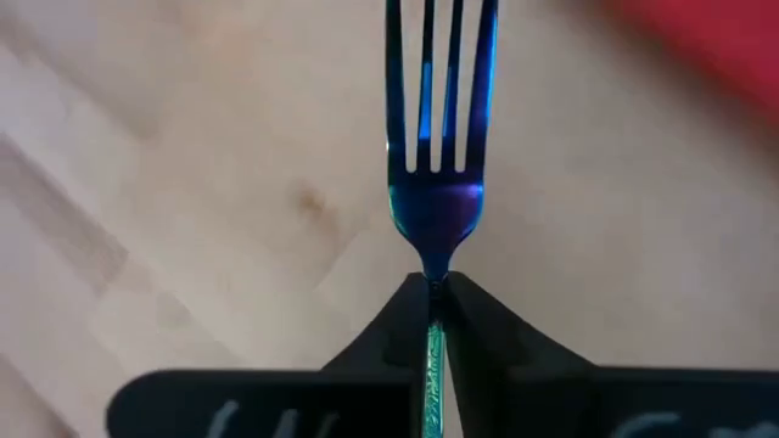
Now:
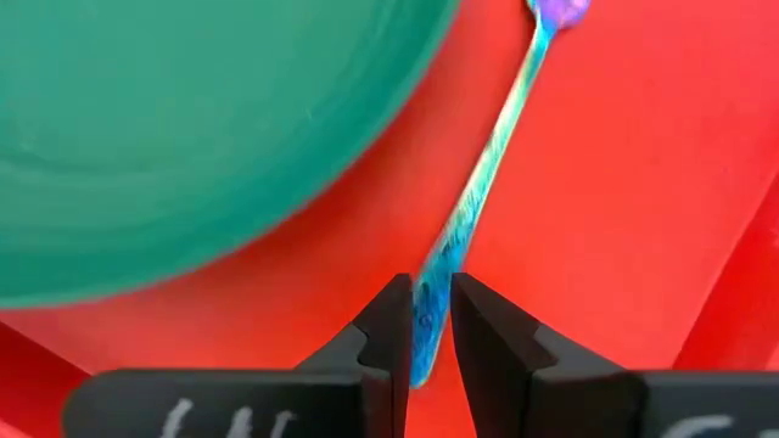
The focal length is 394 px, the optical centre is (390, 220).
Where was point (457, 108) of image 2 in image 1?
out of view
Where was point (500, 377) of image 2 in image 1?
on the gripper
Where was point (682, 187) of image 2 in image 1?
out of view
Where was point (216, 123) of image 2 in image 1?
out of view
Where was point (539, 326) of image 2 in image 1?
on the gripper
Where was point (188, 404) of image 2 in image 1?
on the gripper
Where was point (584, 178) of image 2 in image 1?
out of view
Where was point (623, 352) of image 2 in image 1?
out of view
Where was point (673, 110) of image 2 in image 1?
out of view
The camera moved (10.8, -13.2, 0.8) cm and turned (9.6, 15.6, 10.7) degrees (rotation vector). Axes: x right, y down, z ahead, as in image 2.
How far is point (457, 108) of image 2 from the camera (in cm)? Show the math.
In image 1: out of view, so can't triangulate
Depth by eye: about 14.4 cm
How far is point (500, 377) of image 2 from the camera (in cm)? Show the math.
In image 1: it moves with the camera, so can't triangulate
Depth by eye: about 6.8 cm
